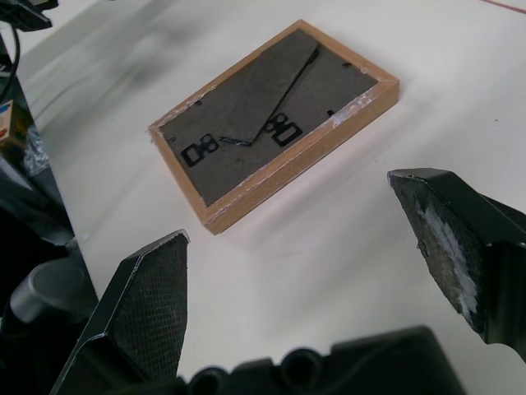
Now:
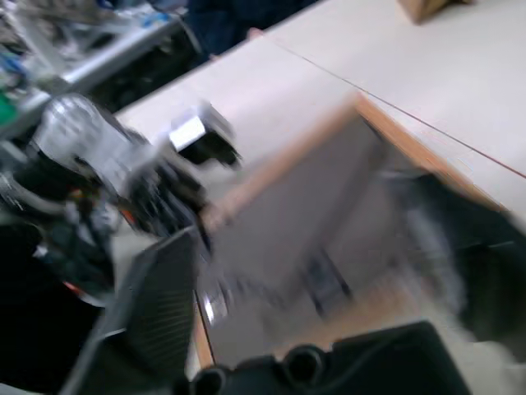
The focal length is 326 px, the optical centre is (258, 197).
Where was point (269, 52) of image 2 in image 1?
out of view
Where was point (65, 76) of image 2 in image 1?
out of view
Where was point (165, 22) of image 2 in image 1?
out of view
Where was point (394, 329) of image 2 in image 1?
on the gripper
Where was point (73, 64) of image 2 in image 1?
out of view
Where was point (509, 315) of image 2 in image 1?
on the gripper
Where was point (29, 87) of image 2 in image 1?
out of view
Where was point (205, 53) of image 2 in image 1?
out of view
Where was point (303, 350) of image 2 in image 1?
on the gripper
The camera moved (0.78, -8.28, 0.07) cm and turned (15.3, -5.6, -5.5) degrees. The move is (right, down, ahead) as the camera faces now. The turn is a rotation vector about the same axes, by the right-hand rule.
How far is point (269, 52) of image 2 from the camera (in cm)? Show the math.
Match in image 1: out of view, so can't triangulate
Depth by eye ~ 63.1 cm
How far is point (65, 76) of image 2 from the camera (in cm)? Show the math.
Match in image 1: out of view, so can't triangulate
Depth by eye ~ 93.7 cm
